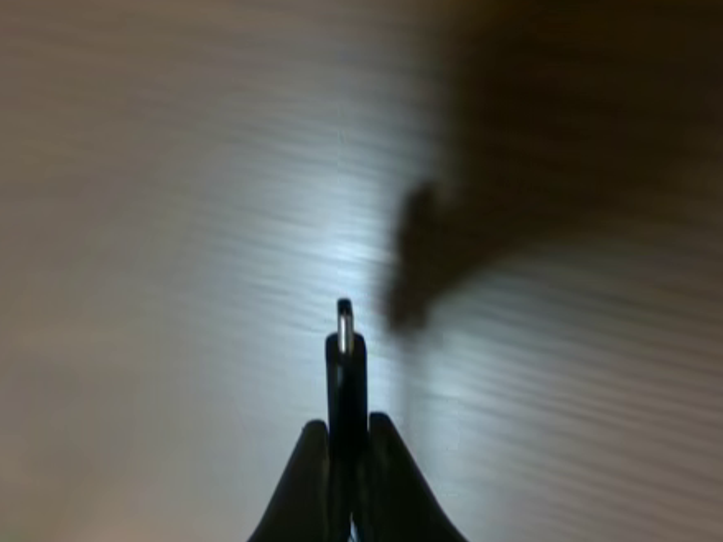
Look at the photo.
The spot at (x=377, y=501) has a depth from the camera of 7.2 cm.
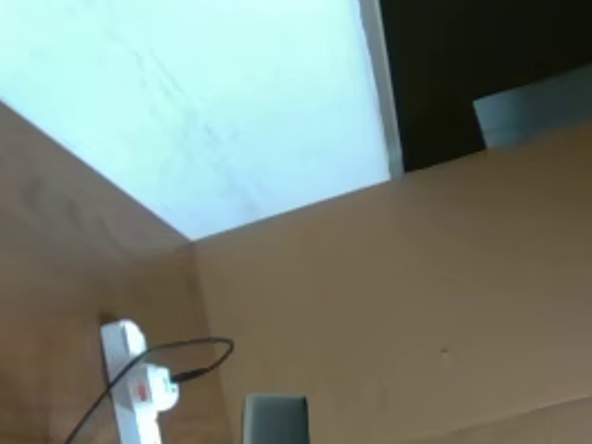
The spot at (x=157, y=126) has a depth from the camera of 85.3 cm.
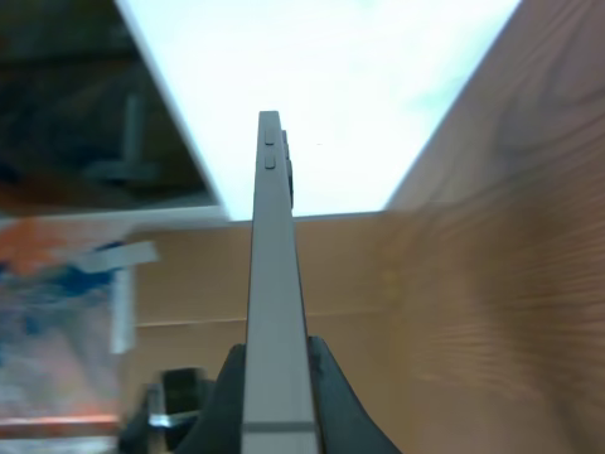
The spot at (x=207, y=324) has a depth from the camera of 89.0 cm.
